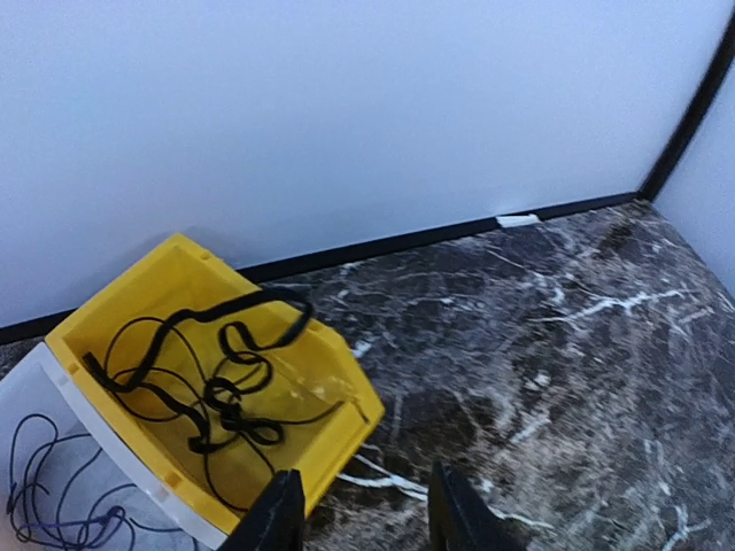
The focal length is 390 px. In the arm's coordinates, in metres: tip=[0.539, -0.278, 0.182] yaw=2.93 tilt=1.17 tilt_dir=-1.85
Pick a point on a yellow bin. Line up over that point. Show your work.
Yellow bin: at (185, 257)
Going straight down, the gripper lands at: (328, 536)
Gap right in the picture ≈ -0.107 m
Gap up in the picture ≈ 0.154 m
Picture right, in the arm's axes = (cos(yaw), sin(yaw)) = (cos(2.93), sin(2.93)) = (-0.978, 0.210)
Picture up, in the arm's axes = (-sin(yaw), cos(yaw)) = (-0.210, -0.978)
Move = gap right · picture right + gap up · picture up = -0.107 · (-0.978, 0.210) + 0.154 · (-0.210, -0.978) = (0.072, -0.173) m
Goal = tip + move = (0.539, -0.278) + (0.072, -0.173) = (0.611, -0.451) m
Length of the move = √(0.072² + (-0.173)²) = 0.187 m
Lined up before the move (within 0.02 m)? 0.187 ≥ 0.02, so no
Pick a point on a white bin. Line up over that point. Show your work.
White bin: at (126, 450)
Going straight down, the gripper lands at: (328, 536)
Gap right in the picture ≈ -0.106 m
Gap up in the picture ≈ 0.022 m
Picture right, in the arm's axes = (cos(yaw), sin(yaw)) = (cos(2.93), sin(2.93)) = (-0.978, 0.210)
Picture up, in the arm's axes = (-sin(yaw), cos(yaw)) = (-0.210, -0.978)
Move = gap right · picture right + gap up · picture up = -0.106 · (-0.978, 0.210) + 0.022 · (-0.210, -0.978) = (0.099, -0.044) m
Goal = tip + move = (0.539, -0.278) + (0.099, -0.044) = (0.638, -0.322) m
Length of the move = √(0.099² + (-0.044)²) = 0.108 m
Lined up before the move (within 0.02 m)? 0.108 ≥ 0.02, so no
